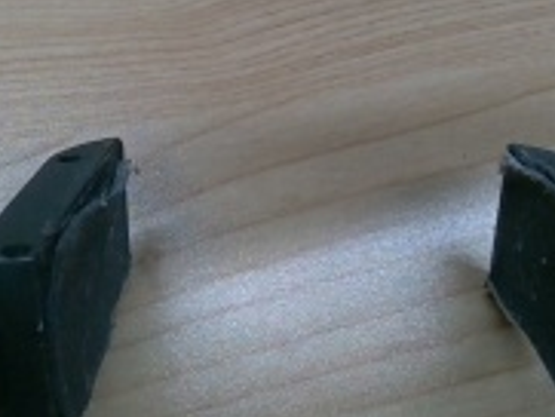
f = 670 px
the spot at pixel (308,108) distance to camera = 5 in
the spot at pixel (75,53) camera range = 5 in
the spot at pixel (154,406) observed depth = 4 in
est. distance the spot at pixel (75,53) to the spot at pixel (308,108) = 2 in
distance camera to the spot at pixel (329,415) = 4 in
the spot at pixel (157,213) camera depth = 4 in
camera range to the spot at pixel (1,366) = 3 in
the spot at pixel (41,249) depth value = 3 in
